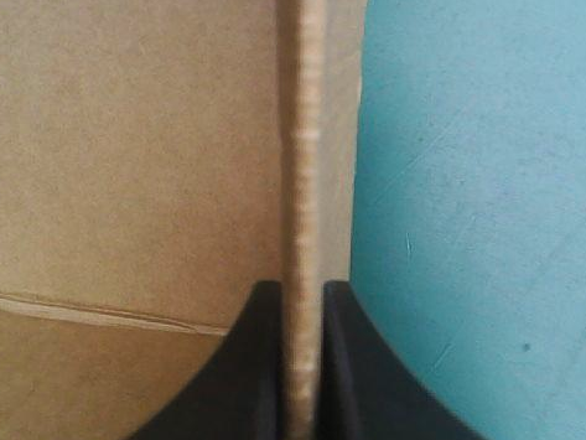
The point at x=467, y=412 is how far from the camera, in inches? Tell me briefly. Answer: Roughly 12.4 inches.
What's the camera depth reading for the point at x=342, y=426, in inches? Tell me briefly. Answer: About 3.1 inches.
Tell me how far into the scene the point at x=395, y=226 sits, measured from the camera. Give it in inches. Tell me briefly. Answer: Depth: 12.9 inches.
